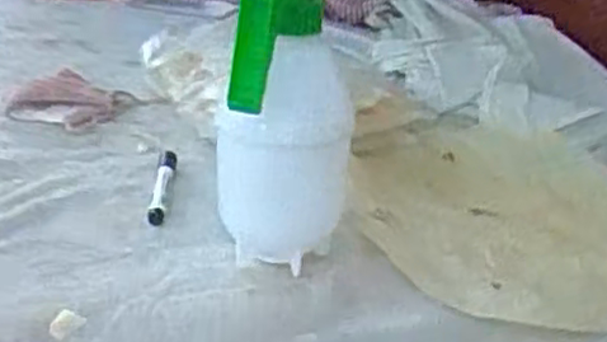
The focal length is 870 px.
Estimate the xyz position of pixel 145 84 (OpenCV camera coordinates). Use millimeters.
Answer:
(-187, -102, 1028)

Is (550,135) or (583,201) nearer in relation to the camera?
(583,201)

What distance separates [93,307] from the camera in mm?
653

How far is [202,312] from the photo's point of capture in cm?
66.5

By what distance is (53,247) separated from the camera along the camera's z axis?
73.7cm

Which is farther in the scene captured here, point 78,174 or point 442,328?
point 78,174

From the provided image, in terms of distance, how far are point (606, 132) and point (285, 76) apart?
46.5 cm

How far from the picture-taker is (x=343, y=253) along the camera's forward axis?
28.90 inches

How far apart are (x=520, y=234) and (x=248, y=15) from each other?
1.114 ft

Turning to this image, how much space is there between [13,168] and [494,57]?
1.811ft

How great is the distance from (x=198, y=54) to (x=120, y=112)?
11.3cm

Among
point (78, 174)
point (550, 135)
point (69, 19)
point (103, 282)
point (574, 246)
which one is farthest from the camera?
point (69, 19)

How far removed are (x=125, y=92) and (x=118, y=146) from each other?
0.128 meters

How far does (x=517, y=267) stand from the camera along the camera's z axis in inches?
28.87

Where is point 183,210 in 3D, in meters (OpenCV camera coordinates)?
(-0.111, 0.036, 0.802)

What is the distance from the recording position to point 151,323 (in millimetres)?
648

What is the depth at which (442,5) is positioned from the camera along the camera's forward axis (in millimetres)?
1408

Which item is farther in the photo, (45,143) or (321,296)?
(45,143)

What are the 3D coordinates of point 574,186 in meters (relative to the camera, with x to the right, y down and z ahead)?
(0.273, 0.015, 0.870)

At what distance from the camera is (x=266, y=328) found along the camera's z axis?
658 mm

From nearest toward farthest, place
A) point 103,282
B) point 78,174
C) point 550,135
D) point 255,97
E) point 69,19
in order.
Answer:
point 255,97
point 103,282
point 78,174
point 550,135
point 69,19

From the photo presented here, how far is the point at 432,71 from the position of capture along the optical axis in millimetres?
1006

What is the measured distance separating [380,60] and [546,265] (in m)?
0.368
